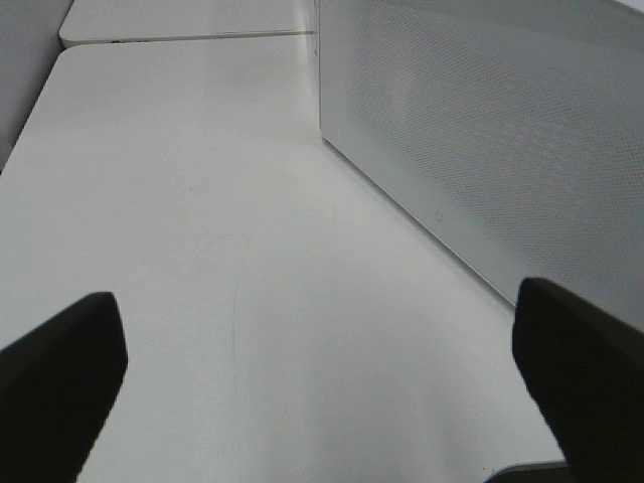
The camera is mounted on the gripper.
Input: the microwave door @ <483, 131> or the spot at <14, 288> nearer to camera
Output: microwave door @ <483, 131>
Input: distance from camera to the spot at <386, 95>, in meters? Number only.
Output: 0.42
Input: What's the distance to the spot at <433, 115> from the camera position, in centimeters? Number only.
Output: 38
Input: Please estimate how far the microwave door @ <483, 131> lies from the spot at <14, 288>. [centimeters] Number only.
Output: 40
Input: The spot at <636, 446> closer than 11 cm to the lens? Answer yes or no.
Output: Yes.
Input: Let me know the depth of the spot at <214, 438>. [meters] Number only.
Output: 0.35
